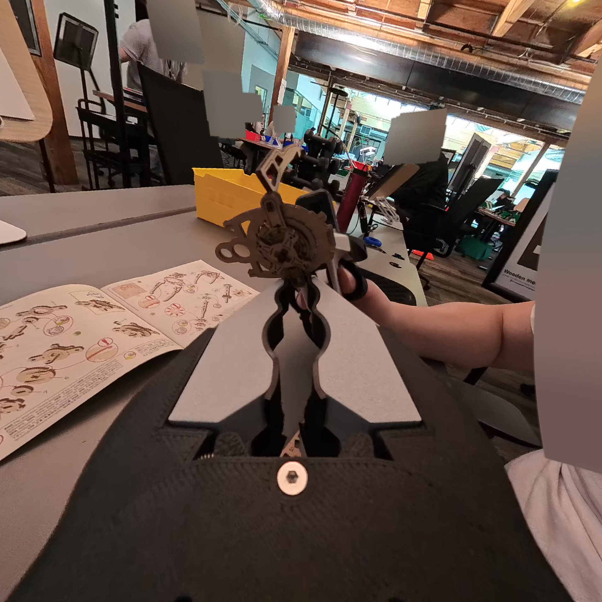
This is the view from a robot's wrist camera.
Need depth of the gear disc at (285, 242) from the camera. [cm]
It's 12.3 centimetres away.
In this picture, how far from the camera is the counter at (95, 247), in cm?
Maybe 37.1 centimetres.
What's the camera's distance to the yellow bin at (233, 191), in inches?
20.6 inches.
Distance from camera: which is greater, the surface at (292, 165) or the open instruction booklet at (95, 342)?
I'd go with the surface at (292, 165).
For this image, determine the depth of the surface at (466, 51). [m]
Somewhere near 4.178 metres.
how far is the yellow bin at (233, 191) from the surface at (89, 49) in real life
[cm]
~278.1 centimetres
